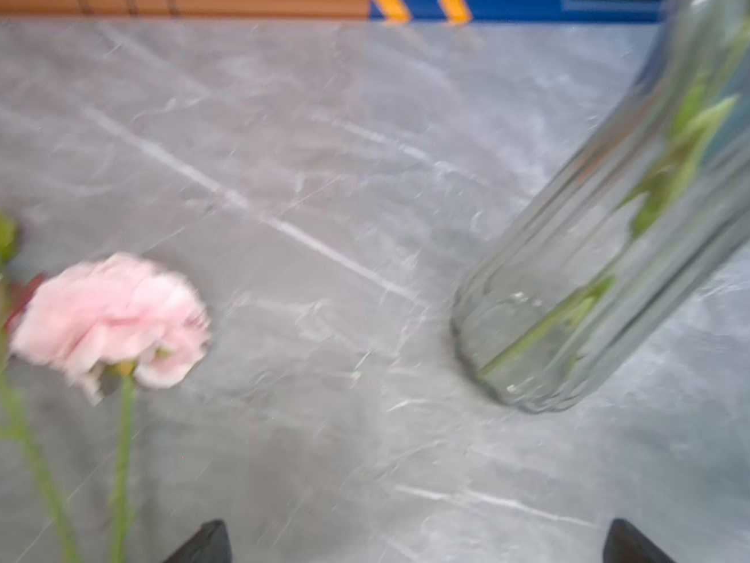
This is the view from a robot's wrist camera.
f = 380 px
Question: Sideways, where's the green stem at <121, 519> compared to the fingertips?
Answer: 0.144 m left

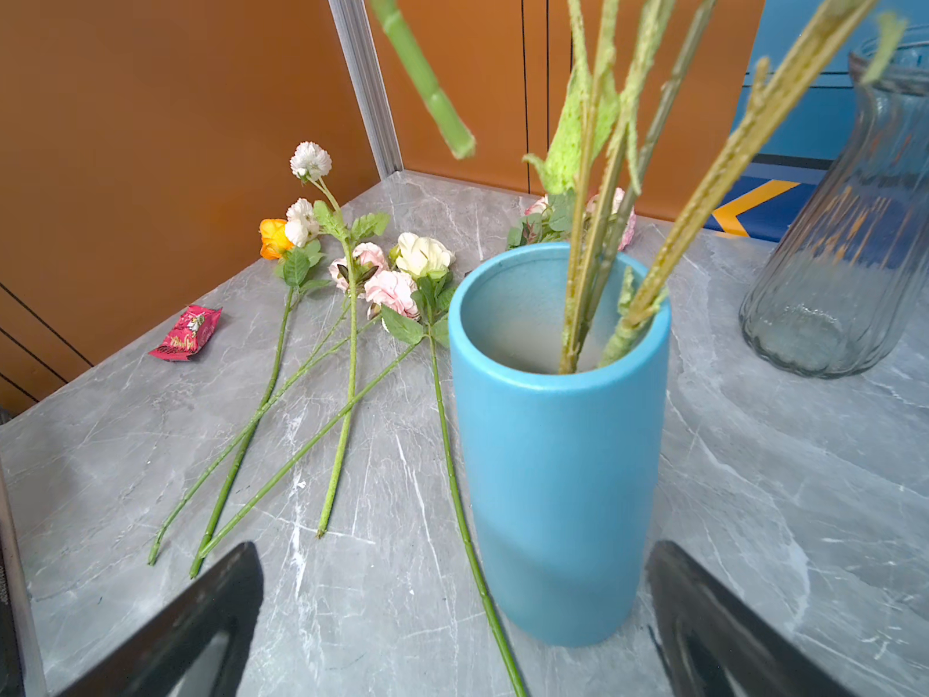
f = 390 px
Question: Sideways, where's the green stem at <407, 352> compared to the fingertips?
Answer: 0.046 m left

